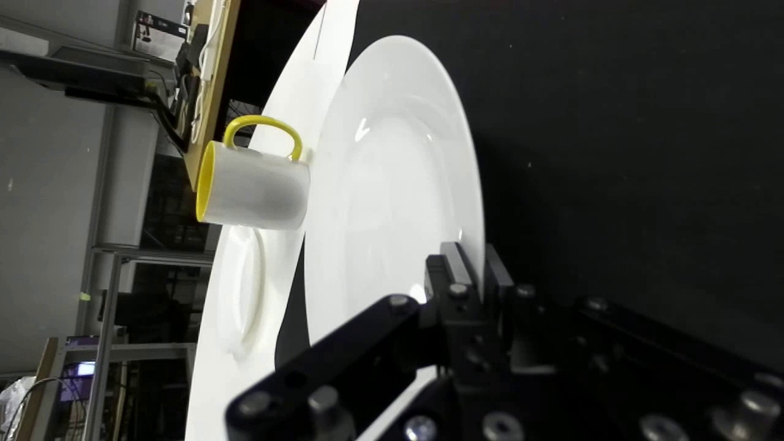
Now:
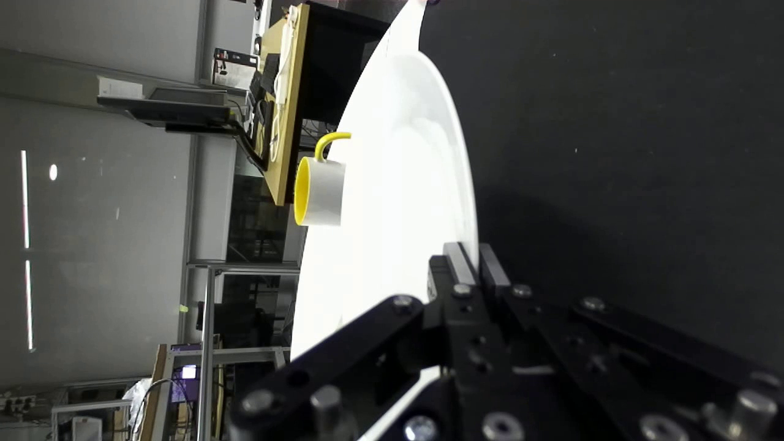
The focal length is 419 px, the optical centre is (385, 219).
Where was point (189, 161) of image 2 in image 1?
[102, 135]
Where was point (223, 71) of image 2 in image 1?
[146, 37]
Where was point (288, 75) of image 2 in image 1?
[216, 49]
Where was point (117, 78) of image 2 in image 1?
[19, 31]
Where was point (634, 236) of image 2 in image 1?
[595, 282]
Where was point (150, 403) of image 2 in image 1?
[31, 404]
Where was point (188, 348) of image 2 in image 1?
[87, 341]
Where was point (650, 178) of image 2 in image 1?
[620, 210]
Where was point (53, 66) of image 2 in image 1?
out of view
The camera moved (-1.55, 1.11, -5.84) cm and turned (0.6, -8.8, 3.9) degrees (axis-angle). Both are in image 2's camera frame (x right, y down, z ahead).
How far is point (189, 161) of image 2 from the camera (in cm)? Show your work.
Same point in image 1: (102, 135)
Lens distortion: small
Without the rotation = (102, 135) rotated by (-0.6, 8.8, -3.9) degrees = (184, 162)
Parallax in x = 184 - 189 = -5 px, too small to triangulate
Estimated depth ≈ 367.7 cm
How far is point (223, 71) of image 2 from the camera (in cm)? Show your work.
Same point in image 1: (146, 37)
Lens distortion: small
Without the rotation = (146, 37) rotated by (-0.6, 8.8, -3.9) degrees = (215, 68)
Parallax in x = 215 - 223 = -8 px, too small to triangulate
Estimated depth ≈ 247.7 cm
